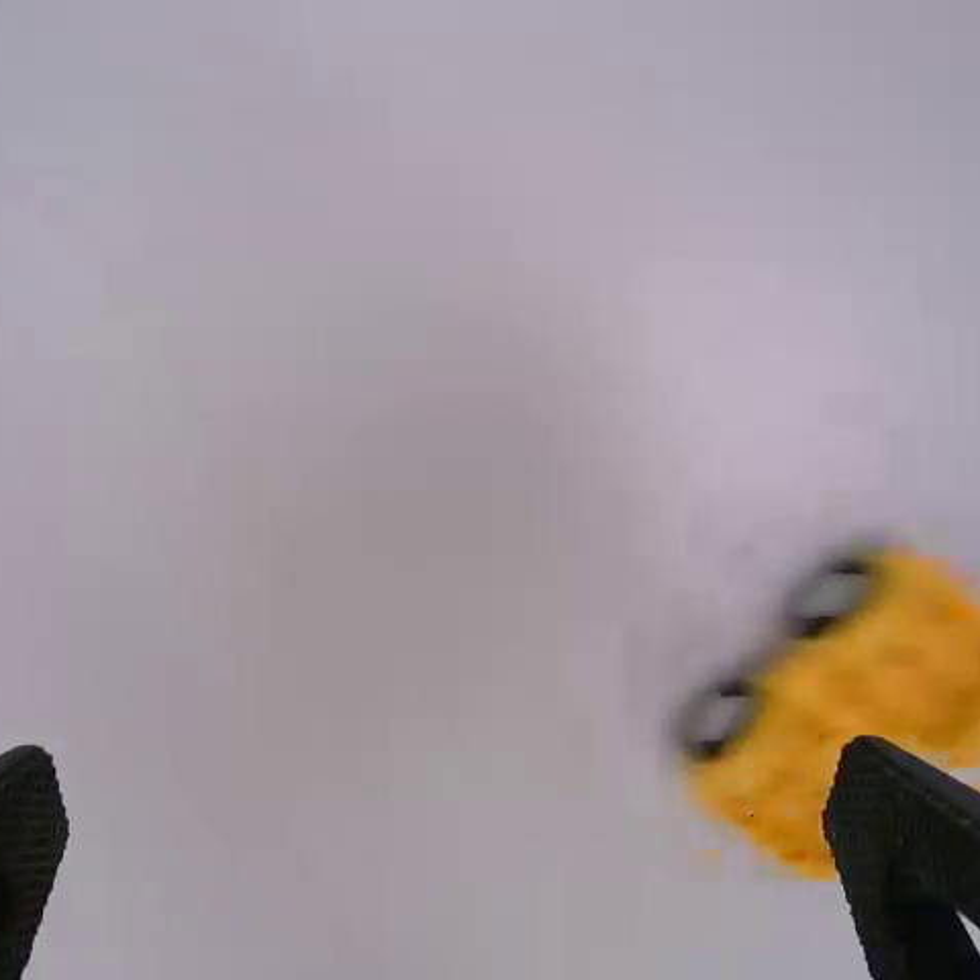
Is the yellow car at (889, 705) sitting left or right of the fingertips? Answer: right
Tell me how much farther the gripper must advance to line up with the yellow car at (889, 705). Answer: ~10.3 centimeters
